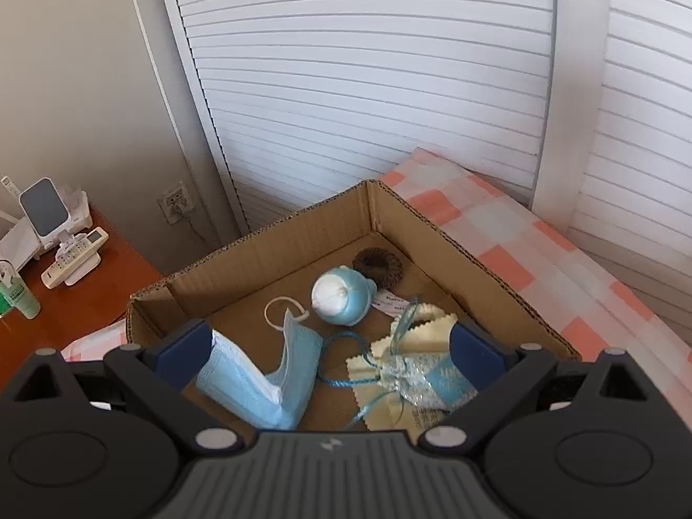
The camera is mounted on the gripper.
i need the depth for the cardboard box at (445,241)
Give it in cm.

28.7 cm.

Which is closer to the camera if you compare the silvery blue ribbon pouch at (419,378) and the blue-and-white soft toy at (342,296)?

The silvery blue ribbon pouch.

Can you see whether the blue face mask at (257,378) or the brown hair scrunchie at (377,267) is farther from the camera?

The brown hair scrunchie.

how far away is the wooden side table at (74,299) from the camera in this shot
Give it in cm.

47.8 cm.

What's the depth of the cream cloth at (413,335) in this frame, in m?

0.269 m.

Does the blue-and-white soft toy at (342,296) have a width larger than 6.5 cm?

No.

